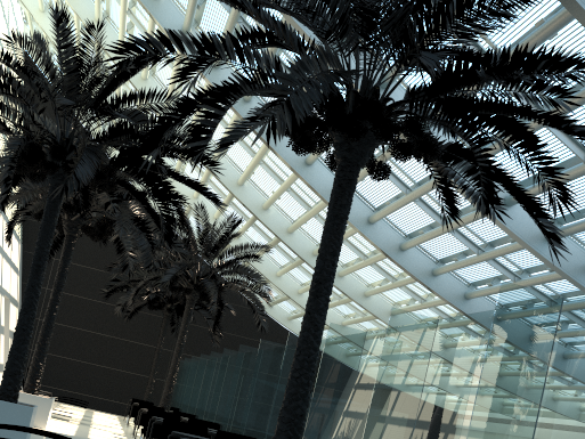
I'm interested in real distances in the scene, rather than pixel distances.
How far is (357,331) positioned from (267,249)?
16342mm

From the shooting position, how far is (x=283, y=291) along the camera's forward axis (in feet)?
113

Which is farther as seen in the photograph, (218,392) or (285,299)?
(285,299)

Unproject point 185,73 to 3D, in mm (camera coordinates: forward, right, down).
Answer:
(11759, -1199, -1614)

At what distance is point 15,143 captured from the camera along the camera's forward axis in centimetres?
1470

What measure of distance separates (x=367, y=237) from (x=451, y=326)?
13.1m

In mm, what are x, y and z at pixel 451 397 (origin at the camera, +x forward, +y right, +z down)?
(9063, 1473, 1643)

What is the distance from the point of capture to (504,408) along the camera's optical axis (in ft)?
23.3

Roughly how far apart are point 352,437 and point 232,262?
16.7 meters

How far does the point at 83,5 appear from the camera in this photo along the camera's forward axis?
2858 cm

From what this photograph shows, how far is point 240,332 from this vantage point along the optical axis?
40.7 m

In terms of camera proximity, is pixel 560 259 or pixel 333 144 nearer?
pixel 333 144

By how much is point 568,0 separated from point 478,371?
4.56 meters

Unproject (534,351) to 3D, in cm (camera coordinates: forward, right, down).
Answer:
(722, 179, 97)

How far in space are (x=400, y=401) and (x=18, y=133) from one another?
8.99 meters

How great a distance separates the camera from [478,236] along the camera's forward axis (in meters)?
20.1

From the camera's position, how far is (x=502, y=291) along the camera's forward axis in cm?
724

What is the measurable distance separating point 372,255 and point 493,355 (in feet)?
61.7

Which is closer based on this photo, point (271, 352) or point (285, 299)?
point (271, 352)

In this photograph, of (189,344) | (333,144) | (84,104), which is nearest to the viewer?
(333,144)

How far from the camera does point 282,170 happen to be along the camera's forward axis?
25.9 metres

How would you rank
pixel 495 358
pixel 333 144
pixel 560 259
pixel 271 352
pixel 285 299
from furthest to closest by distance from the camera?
1. pixel 285 299
2. pixel 271 352
3. pixel 560 259
4. pixel 333 144
5. pixel 495 358

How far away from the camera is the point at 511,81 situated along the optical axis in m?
10.7
